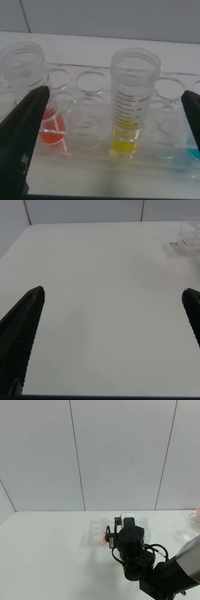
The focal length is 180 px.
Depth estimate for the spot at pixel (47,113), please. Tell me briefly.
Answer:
About 14.5 centimetres from the camera.
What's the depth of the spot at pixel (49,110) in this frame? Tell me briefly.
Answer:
That's 14.3 centimetres.
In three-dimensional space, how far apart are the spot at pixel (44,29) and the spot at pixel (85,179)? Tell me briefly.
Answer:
Somewhere around 30.0 centimetres.
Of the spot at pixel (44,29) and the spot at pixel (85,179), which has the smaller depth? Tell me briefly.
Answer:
Going with the spot at pixel (85,179).
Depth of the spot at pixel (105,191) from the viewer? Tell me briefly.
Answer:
Depth: 17.2 centimetres.
